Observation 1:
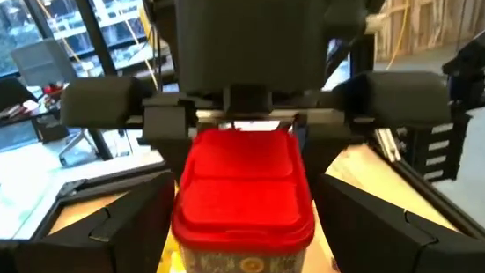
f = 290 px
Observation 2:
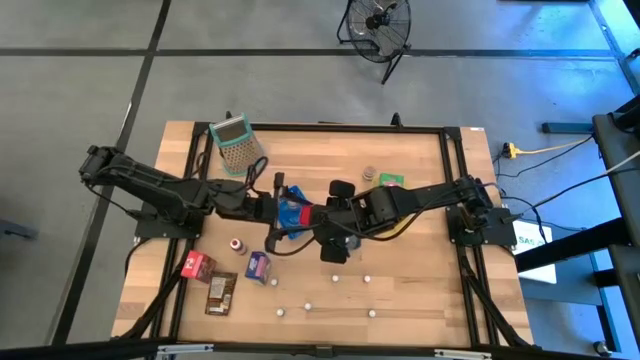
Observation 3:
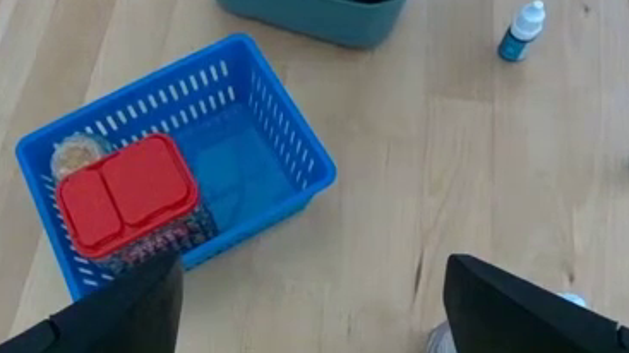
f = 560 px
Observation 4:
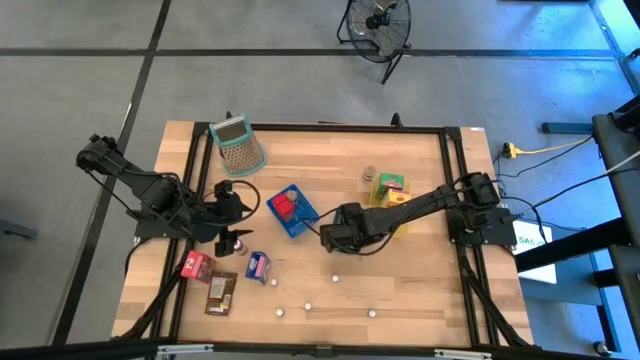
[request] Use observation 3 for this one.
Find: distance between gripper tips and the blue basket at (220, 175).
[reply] Roughly 255 millimetres.
